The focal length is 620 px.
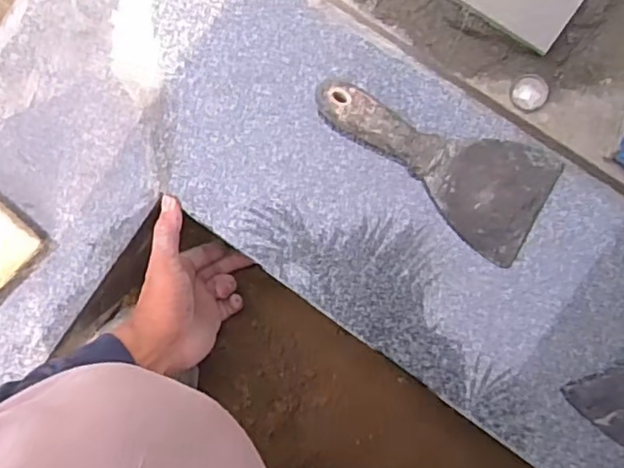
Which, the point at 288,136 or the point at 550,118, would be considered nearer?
the point at 288,136

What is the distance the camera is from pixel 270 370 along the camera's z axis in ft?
1.913

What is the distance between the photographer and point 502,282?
0.491m

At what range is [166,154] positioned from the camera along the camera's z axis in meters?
0.526

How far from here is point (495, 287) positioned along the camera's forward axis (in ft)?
1.610

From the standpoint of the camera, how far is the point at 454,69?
5.185 ft

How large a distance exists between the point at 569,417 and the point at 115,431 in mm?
393

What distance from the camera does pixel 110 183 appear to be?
52.7 cm

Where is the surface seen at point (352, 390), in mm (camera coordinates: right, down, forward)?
(38, 148, 587)

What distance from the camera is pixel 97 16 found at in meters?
0.545

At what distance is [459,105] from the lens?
50.8 cm

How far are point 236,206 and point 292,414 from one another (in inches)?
8.12

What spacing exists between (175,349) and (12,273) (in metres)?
0.153

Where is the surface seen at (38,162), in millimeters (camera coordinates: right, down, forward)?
(-236, -62, 537)

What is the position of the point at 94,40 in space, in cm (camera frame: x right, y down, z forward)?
(-18.8, -16.8, 54.2)

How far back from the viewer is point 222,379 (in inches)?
22.74

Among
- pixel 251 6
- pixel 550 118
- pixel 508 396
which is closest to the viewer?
pixel 508 396

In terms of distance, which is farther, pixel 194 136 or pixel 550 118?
pixel 550 118

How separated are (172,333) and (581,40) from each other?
1425 millimetres

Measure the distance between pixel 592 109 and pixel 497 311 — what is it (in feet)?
4.087

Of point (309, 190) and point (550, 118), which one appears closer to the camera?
point (309, 190)

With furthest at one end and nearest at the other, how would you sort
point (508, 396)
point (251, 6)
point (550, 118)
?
point (550, 118) → point (251, 6) → point (508, 396)

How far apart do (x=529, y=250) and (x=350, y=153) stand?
163 millimetres
